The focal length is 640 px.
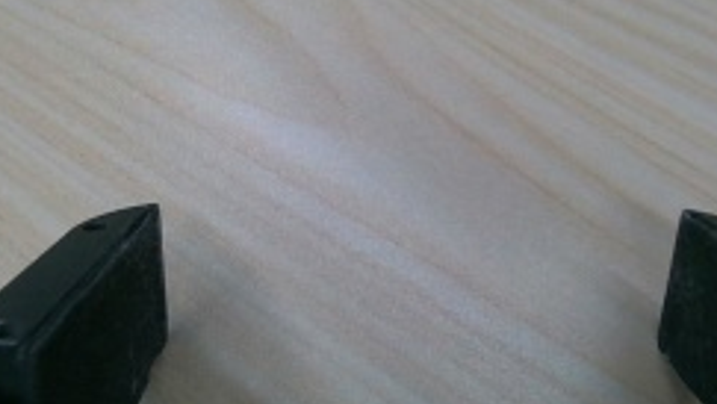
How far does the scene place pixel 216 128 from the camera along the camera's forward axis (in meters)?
0.124

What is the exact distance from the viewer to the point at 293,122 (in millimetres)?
125

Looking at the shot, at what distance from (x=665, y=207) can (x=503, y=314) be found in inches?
1.49

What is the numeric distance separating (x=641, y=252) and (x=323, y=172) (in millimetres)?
59

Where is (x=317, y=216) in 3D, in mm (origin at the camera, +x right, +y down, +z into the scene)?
(-7, 3, 116)

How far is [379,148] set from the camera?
0.403 ft

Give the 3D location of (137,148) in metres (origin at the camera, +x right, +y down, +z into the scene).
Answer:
(-0.042, -0.010, 0.121)

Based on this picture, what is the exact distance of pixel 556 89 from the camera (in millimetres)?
130

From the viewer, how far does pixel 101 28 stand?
0.136 meters

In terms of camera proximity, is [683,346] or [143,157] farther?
[143,157]

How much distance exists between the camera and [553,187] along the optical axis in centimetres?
11.9

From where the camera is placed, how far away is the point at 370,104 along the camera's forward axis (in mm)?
127

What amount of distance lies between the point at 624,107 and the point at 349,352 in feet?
0.242

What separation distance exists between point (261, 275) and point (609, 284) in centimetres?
6.0

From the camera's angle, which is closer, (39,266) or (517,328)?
(39,266)

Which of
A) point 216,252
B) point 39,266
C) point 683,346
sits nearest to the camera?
point 39,266

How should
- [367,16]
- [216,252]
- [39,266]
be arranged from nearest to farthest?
1. [39,266]
2. [216,252]
3. [367,16]

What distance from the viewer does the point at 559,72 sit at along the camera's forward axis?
133 mm

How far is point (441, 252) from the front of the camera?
0.370 feet

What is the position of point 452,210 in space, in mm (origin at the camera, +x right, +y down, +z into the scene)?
(17, 2, 117)

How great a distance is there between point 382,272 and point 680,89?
0.242ft

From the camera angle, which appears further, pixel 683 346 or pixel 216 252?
pixel 216 252
